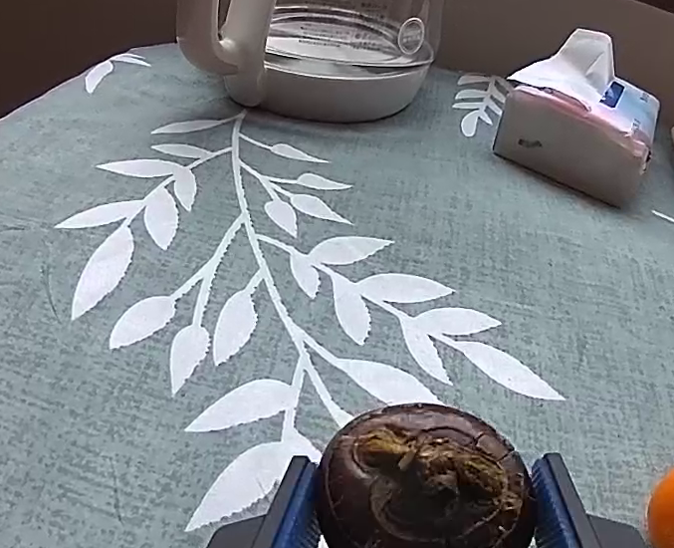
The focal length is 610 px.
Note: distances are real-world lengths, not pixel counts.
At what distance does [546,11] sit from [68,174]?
17.27 inches

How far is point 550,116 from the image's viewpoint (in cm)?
34.3

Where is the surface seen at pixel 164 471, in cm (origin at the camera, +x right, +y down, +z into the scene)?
(-5.0, 5.5, 16.4)

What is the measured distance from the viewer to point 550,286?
0.257 meters

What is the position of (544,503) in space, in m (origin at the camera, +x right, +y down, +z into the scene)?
(0.036, 0.041, 0.099)

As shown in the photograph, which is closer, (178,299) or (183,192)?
(178,299)

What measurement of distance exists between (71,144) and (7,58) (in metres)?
0.432

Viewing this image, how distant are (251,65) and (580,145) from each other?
0.673 feet

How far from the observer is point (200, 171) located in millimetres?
291

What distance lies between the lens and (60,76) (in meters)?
0.603

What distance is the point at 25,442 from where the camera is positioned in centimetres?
16.0

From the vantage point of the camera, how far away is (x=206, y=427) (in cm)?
17.8

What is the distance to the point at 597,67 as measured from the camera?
0.391 metres

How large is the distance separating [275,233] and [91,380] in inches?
4.19

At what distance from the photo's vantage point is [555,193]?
33.6 cm

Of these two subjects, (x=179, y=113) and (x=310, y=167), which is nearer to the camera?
(x=310, y=167)

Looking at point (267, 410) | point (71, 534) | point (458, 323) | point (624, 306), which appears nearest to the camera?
point (71, 534)
